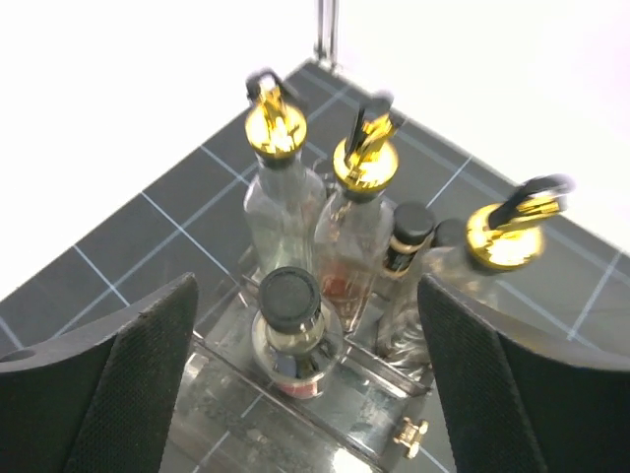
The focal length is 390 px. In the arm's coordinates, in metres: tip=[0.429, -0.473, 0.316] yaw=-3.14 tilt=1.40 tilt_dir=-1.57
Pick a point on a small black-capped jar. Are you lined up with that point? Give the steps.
Small black-capped jar: at (296, 329)
Spot straight below the gripper: (309, 326)
Offset right in the picture ≈ -0.007 m
Offset up in the picture ≈ -0.002 m
Picture right, in the arm's axes = (cos(yaw), sin(yaw)) = (cos(-3.14), sin(-3.14)) = (-1.000, -0.002)
Picture up, in the arm's axes = (-sin(yaw), cos(yaw)) = (0.002, -1.000)
Move = offset right × picture right + offset up × picture up = -0.007 × (-1.000, -0.002) + (-0.002) × (0.002, -1.000) = (0.007, 0.002) m
New position = tip + move = (0.429, -0.473) + (0.007, 0.002) = (0.436, -0.471) m
Length of the move = √(0.007² + 0.002²) = 0.007 m
Lined up (within 0.02 m)? 0.007 < 0.02, so yes
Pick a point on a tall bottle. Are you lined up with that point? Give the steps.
Tall bottle: at (352, 231)
Spot straight below the gripper: (309, 326)
Offset right in the picture ≈ 0.028 m
Offset up in the picture ≈ 0.073 m
Picture right, in the arm's axes = (cos(yaw), sin(yaw)) = (cos(-3.14), sin(-3.14)) = (-1.000, -0.002)
Picture up, in the arm's axes = (-sin(yaw), cos(yaw)) = (0.002, -1.000)
Move = offset right × picture right + offset up × picture up = 0.028 × (-1.000, -0.002) + 0.073 × (0.002, -1.000) = (-0.028, -0.073) m
New position = tip + move = (0.429, -0.473) + (-0.028, -0.073) = (0.401, -0.546) m
Length of the move = √((-0.028)² + (-0.073)²) = 0.078 m
Lined up (within 0.02 m)? 0.078 ≥ 0.02, so no
